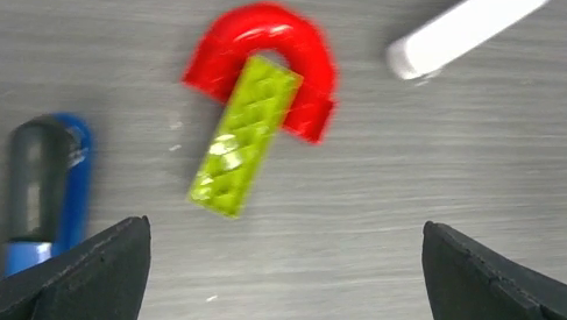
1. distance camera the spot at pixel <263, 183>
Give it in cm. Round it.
34 centimeters
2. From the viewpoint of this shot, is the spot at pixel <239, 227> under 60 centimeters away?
Yes
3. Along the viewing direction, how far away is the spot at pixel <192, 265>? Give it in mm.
330 millimeters
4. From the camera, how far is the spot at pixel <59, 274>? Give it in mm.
95 millimeters
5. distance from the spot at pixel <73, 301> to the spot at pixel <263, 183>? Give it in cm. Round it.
24 centimeters
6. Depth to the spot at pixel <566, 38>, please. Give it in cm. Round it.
39 centimeters
